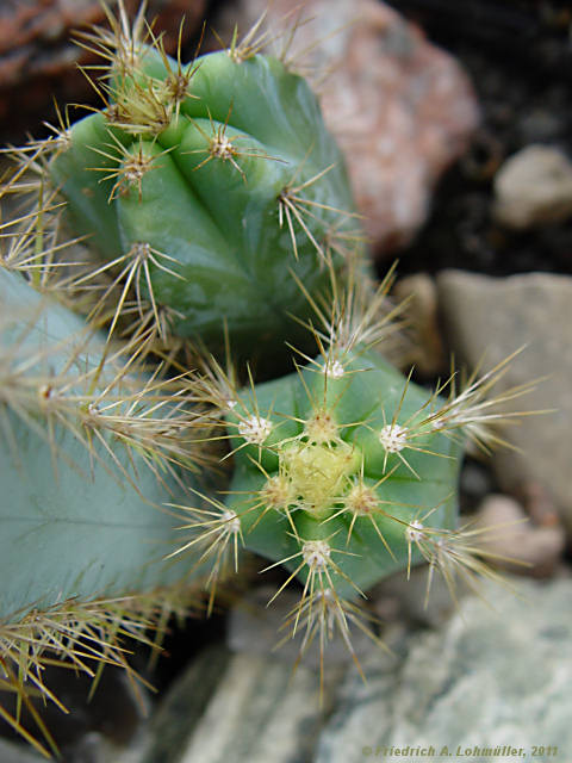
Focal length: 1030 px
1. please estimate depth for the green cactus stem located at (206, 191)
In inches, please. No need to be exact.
The distance from the camera to the green cactus stem located at (206, 191) is 9 inches.
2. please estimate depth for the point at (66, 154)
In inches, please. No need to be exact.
The distance from the camera to the point at (66, 154) is 9 inches.
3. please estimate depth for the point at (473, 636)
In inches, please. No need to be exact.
The distance from the camera to the point at (473, 636) is 11 inches.
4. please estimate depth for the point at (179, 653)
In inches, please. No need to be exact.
The distance from the camera to the point at (179, 653) is 12 inches.
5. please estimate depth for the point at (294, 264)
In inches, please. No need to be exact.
The distance from the camera to the point at (294, 264) is 10 inches.
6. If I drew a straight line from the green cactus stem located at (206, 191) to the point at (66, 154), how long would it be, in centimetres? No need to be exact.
The Euclidean distance from the green cactus stem located at (206, 191) to the point at (66, 154) measures 3 centimetres.
